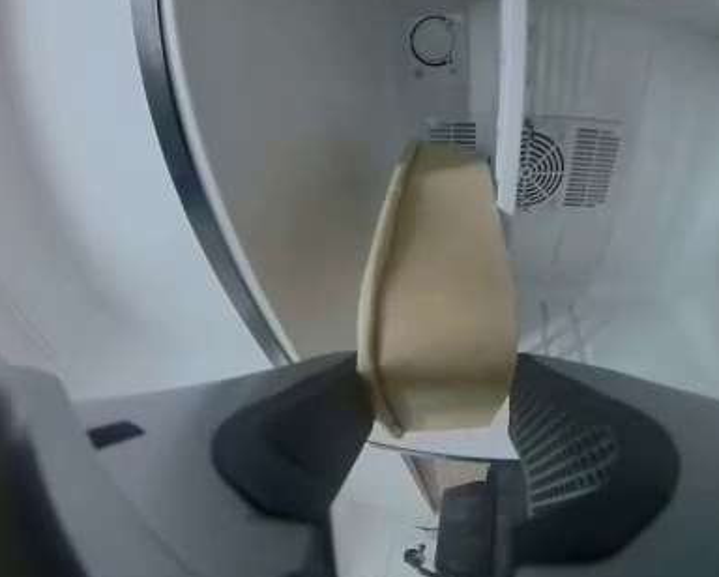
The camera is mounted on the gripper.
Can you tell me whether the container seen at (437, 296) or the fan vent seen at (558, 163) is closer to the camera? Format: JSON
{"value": "container"}
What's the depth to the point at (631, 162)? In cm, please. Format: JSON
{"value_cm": 18}
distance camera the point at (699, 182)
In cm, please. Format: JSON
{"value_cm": 15}
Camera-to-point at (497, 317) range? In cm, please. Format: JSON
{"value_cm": 9}
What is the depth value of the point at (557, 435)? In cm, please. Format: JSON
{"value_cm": 7}
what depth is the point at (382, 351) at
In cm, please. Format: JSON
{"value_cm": 9}
